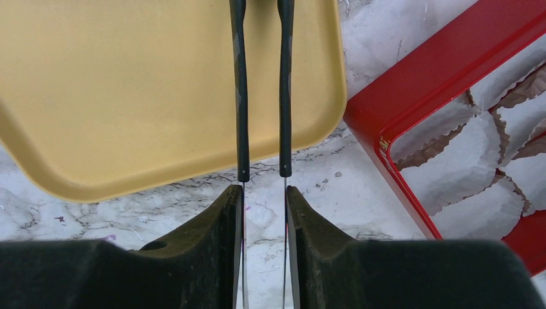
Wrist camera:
To reach the yellow tray at <118, 93>, the red box at <499, 26> would have to move horizontally in the image, toward the left.
The way the yellow tray at <118, 93> must go, vertically in the frame, to land at the red box at <499, 26> is up.
